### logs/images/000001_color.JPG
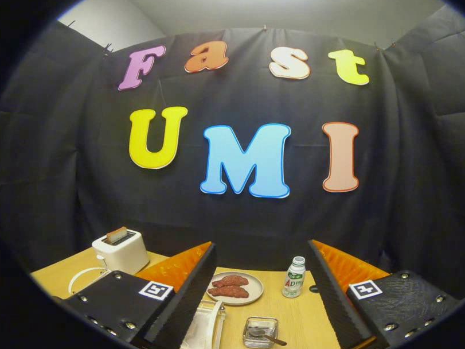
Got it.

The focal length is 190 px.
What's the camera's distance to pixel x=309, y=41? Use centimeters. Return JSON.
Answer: {"answer_cm": 62.8}
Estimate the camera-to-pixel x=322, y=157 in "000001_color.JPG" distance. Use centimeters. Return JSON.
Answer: {"answer_cm": 63.4}
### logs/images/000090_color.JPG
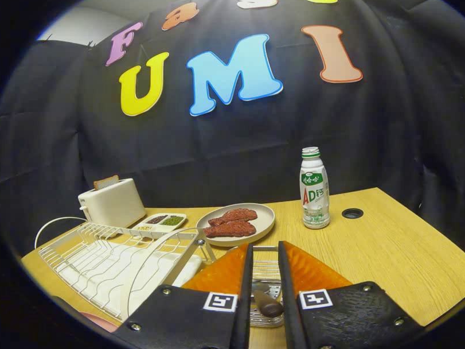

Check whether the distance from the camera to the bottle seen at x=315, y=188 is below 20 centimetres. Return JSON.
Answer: {"answer": false}
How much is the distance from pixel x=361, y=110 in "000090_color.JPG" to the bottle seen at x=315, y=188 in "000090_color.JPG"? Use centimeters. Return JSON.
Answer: {"answer_cm": 38.3}
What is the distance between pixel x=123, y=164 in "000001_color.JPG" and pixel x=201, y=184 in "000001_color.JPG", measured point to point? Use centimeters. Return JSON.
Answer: {"answer_cm": 41.6}
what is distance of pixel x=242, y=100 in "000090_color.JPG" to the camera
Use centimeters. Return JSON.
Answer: {"answer_cm": 56.4}
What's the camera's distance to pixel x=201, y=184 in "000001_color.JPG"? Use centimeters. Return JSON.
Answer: {"answer_cm": 72.4}
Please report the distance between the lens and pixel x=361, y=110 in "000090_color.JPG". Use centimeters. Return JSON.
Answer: {"answer_cm": 46.3}
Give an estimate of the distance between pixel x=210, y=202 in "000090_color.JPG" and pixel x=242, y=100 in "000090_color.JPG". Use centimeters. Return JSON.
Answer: {"answer_cm": 41.1}
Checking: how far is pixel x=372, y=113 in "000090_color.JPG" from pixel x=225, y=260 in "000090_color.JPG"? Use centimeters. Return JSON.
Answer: {"answer_cm": 63.9}
